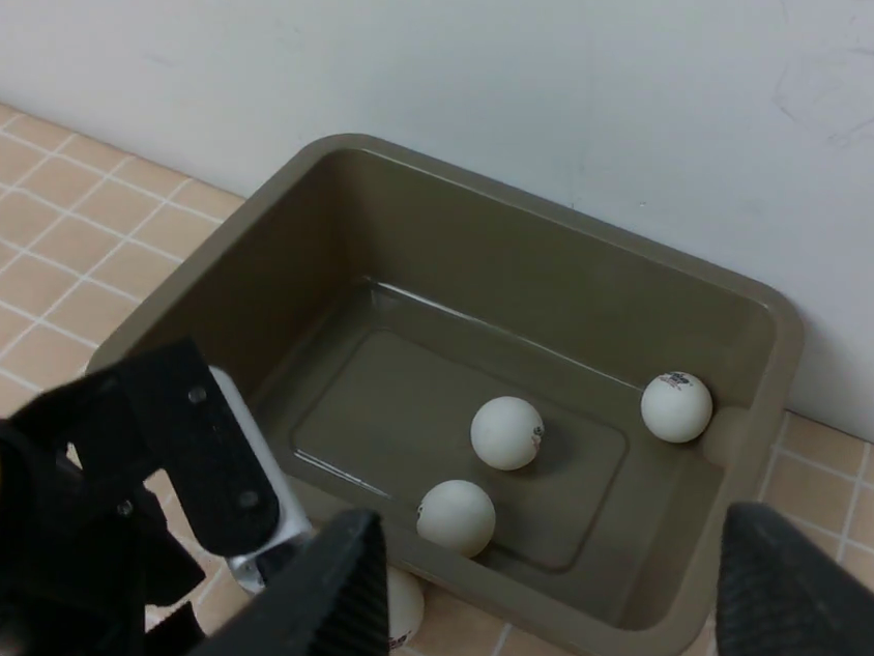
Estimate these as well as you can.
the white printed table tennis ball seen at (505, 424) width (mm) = 39
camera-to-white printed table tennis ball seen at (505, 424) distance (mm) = 502
